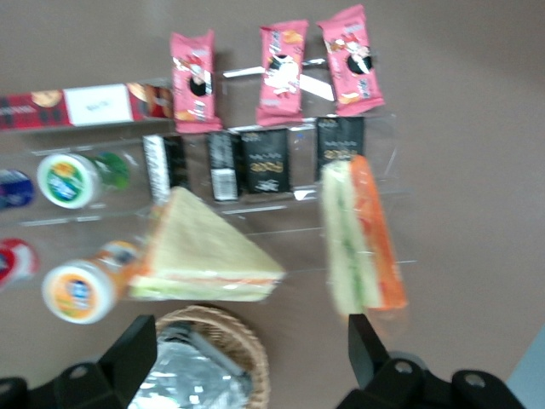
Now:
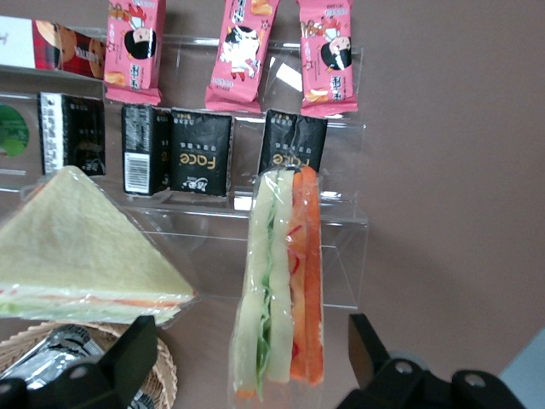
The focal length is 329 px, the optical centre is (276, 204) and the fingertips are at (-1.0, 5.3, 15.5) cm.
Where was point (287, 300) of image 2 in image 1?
[367, 252]
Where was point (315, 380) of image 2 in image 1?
[400, 304]
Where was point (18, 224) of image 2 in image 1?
[164, 230]
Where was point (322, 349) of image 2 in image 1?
[400, 283]
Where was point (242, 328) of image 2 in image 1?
[339, 276]
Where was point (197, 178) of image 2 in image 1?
[267, 181]
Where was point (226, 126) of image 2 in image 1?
[284, 136]
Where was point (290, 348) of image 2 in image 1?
[377, 284]
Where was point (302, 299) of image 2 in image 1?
[378, 250]
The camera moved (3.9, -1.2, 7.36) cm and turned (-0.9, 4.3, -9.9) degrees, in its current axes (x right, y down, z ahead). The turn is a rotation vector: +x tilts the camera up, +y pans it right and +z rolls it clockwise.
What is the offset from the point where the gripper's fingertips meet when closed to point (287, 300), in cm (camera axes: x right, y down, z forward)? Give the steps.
In image 1: (367, 252)
Lens distortion: small
With the camera's turn undone = (367, 252) rotated by (0.9, -4.3, 9.9) degrees = (332, 259)
Shift in x = 332 - 287 = 45 px
Pixels from centre = 332 - 276 = 56 px
Depth = (focal length × move right - pixels from centre × move ahead) / shift = (329 × 3.9 - 56 × 7.36) / 45 = (1283.1 - 412.16) / 45 = 870.94 / 45 = 19.4 cm
Right of the camera = (x - centre x) × depth / focal length = (287 - 276) × 19.4 / 329 = 0.6 cm
Down from the camera = (y - centre y) × depth / focal length = (300 - 204) × 19.4 / 329 = 5.7 cm
Offset = (right, down, depth) - fingertips = (0.6, 5.7, 19.4) - (-1.0, 5.3, 15.5) = (1.6, 0.4, 3.9) cm
Is that point where the fingertips would close? no
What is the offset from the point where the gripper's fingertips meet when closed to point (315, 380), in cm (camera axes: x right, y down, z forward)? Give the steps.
In image 1: (400, 304)
Lens distortion: small
With the camera's turn undone = (400, 304) rotated by (0.9, -4.3, 9.9) degrees = (354, 313)
Shift in y = 313 - 380 = -67 px
Pixels from centre = 313 - 204 = 109 px
Depth = (focal length × move down - pixels from centre × move ahead) / shift = (329 × (-1.2) - 109 × 7.36) / (-67) = (-394.8 - 802.24) / (-67) = -1197.04 / (-67) = 17.9 cm
Right of the camera = (x - centre x) × depth / focal length = (315 - 276) × 17.9 / 329 = 2.1 cm
Down from the camera = (y - centre y) × depth / focal length = (380 - 204) × 17.9 / 329 = 9.6 cm
Offset = (right, down, depth) - fingertips = (2.1, 9.6, 17.9) - (-1.0, 5.3, 15.5) = (3.1, 4.3, 2.4) cm
Is that point where the fingertips would close? no
